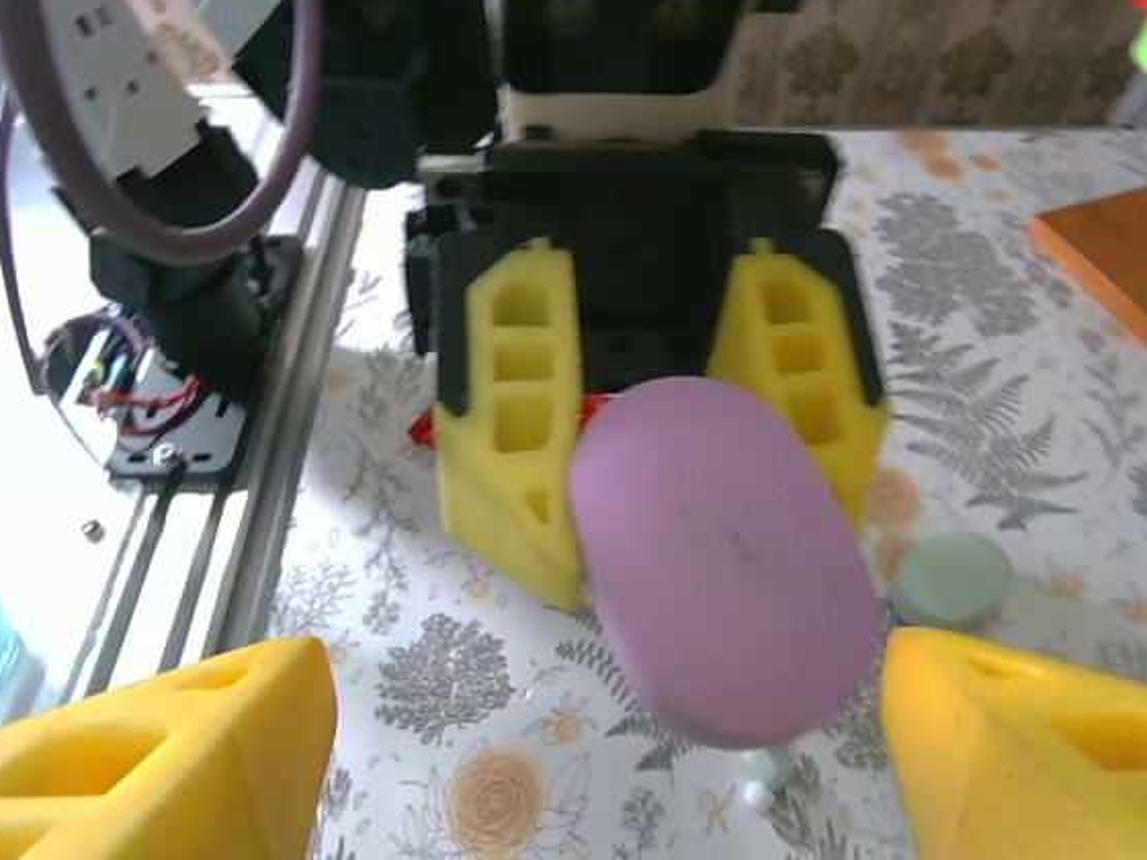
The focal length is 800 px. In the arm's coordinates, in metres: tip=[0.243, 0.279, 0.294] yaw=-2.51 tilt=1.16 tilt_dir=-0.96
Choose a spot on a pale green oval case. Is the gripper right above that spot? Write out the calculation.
Pale green oval case: at (951, 580)
Going straight down, the gripper lands: below the picture
Error right in the picture ≈ 0.180 m
Error up in the picture ≈ 0.139 m
Picture right, in the arm's axes = (cos(yaw), sin(yaw)) = (cos(-2.51), sin(-2.51)) = (-0.807, -0.590)
Picture up, in the arm's axes = (-sin(yaw), cos(yaw)) = (0.590, -0.807)
Move = error right × picture right + error up × picture up = 0.180 × (-0.807, -0.590) + 0.139 × (0.590, -0.807) = (-0.063, -0.218) m
New position = tip + move = (0.243, 0.279) + (-0.063, -0.218) = (0.180, 0.061) m
Length of the move = √((-0.063)² + (-0.218)²) = 0.227 m
Lined up (within 0.02 m)? 0.227 ≥ 0.02, so no
